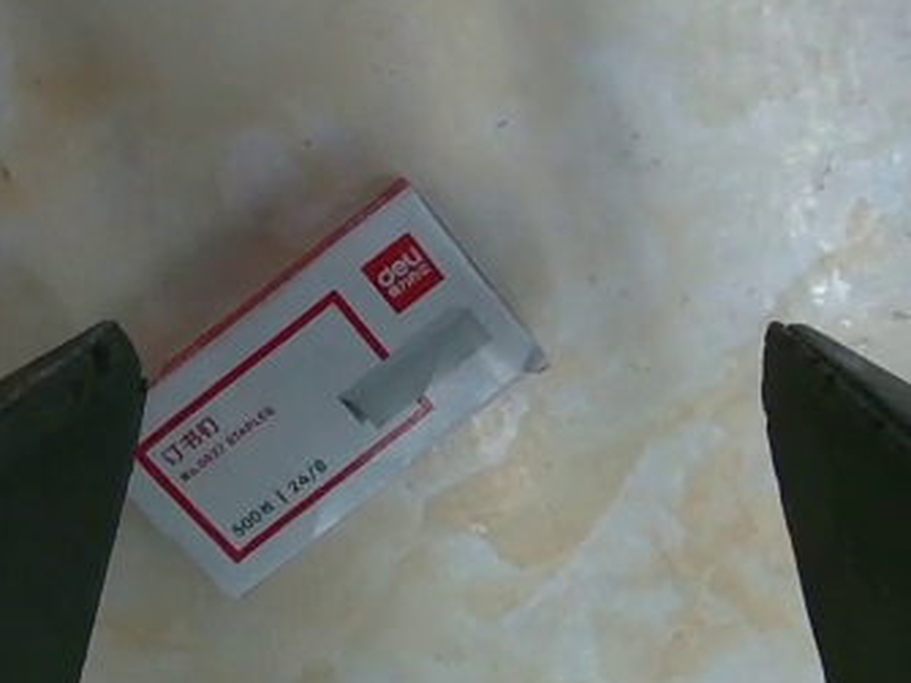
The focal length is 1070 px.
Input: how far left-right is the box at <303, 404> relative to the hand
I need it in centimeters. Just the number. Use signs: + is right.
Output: -2.4
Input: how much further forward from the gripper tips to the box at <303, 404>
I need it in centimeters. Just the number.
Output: 0.7
